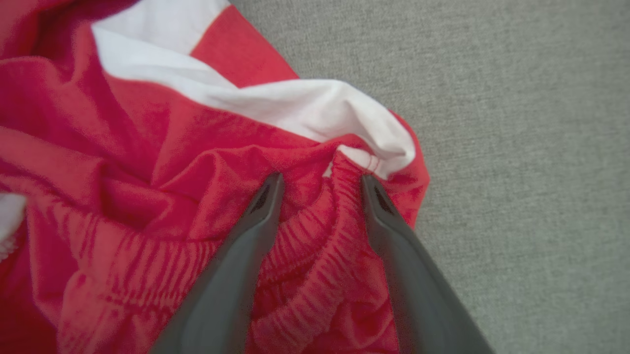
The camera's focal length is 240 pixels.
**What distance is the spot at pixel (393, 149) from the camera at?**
9.3 centimeters

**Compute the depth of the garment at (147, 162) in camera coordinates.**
10.5 centimeters

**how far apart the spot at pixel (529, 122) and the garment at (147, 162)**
16.8 centimeters

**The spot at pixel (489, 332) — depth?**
10.1 centimeters

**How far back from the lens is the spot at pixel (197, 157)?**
10.0 centimeters

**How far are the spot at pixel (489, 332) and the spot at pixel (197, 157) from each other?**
14.7 centimeters

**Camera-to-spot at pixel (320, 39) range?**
11.3 centimeters

